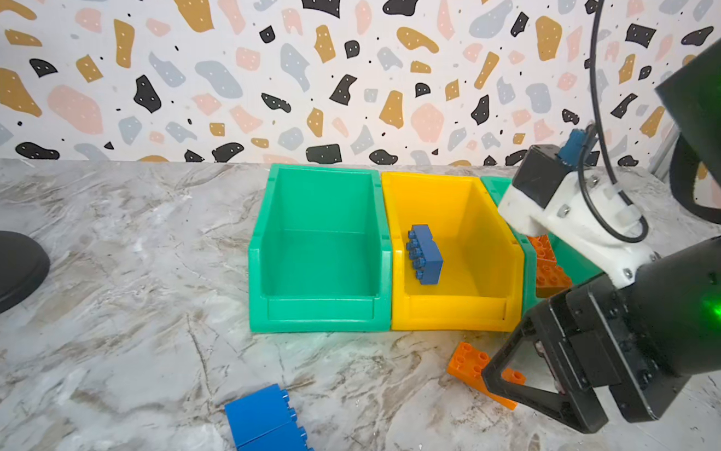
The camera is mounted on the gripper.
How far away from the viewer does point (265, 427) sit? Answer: 23.1 centimetres
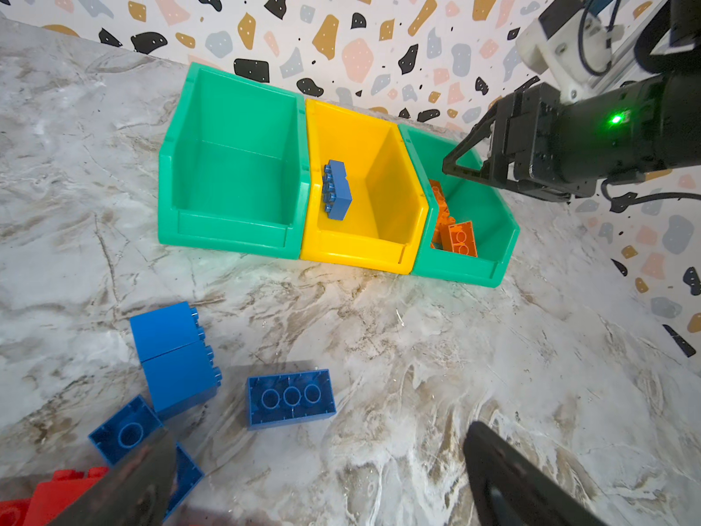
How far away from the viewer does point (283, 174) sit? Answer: 35.9 centimetres
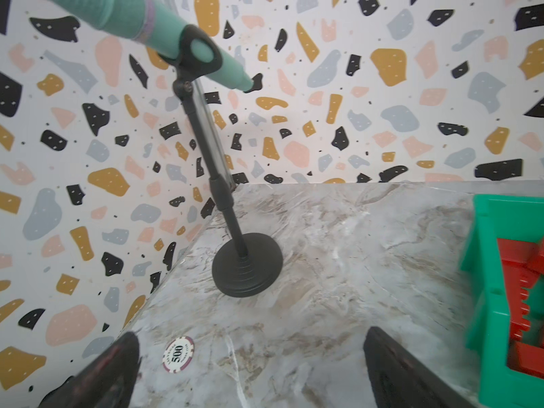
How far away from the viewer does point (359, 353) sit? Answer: 23.9 centimetres
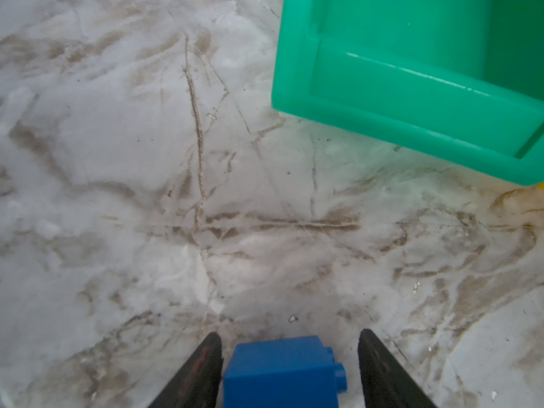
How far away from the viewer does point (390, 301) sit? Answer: 11.0 centimetres
